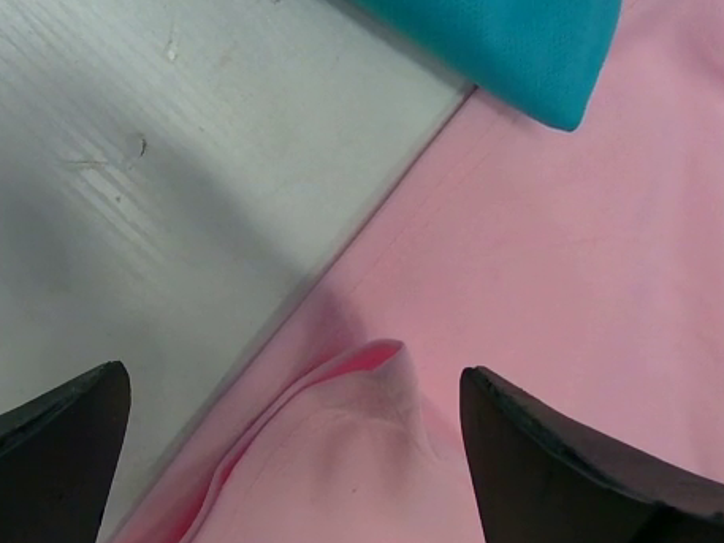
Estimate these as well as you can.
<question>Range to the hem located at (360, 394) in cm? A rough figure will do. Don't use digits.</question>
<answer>Twenty centimetres.</answer>
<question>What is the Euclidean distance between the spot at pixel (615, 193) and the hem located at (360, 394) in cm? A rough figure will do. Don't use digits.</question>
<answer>Thirteen centimetres.</answer>
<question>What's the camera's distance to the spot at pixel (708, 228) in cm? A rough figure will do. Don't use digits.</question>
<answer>Twenty-seven centimetres.</answer>
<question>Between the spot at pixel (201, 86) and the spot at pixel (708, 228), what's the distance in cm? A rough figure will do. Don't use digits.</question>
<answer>Twenty-two centimetres.</answer>
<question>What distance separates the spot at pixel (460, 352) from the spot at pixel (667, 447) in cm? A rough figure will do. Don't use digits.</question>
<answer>Fourteen centimetres.</answer>
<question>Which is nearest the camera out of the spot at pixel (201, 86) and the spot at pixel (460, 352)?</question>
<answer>The spot at pixel (201, 86).</answer>
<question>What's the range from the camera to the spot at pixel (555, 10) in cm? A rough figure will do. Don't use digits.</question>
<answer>Eighteen centimetres.</answer>
